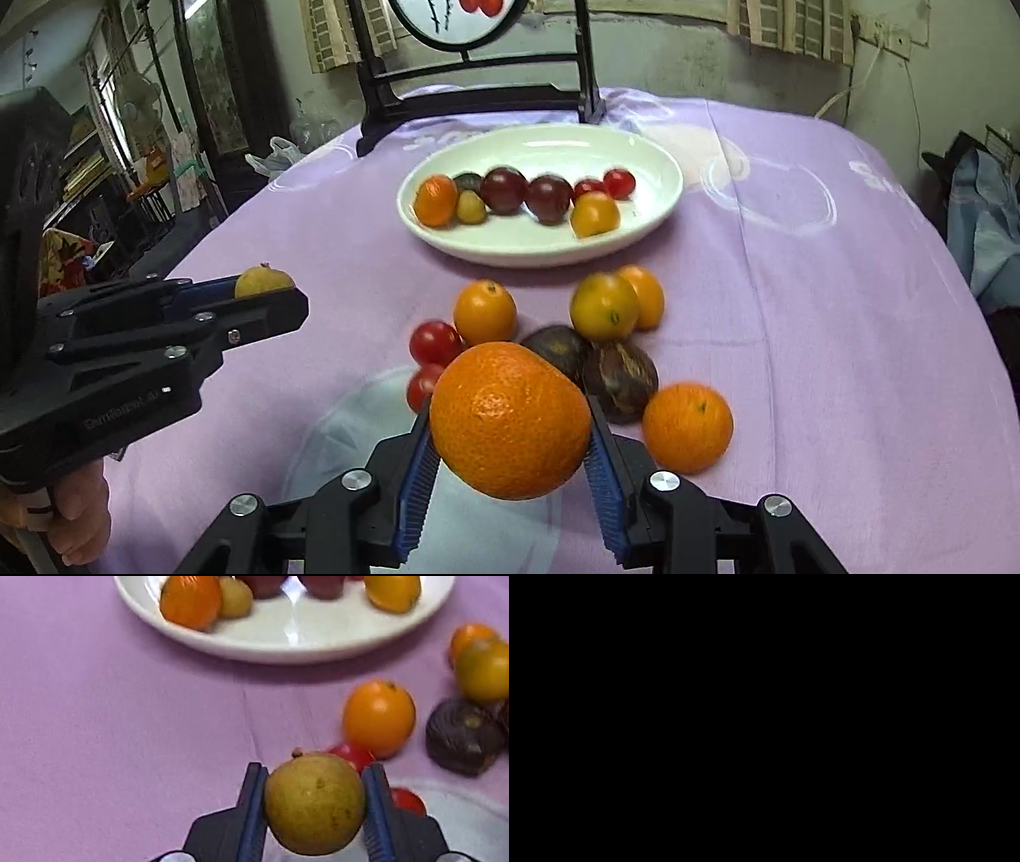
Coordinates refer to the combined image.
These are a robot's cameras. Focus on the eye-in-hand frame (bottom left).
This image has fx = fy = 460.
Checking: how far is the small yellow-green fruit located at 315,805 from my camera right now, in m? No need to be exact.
Depth: 0.10 meters.
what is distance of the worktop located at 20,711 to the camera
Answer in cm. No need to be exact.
Its depth is about 25 centimeters.
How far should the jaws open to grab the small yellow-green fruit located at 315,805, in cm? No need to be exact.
Probably around 2 centimeters.
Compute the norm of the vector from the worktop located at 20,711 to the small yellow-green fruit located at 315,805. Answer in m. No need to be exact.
Somewhere around 0.24 meters.
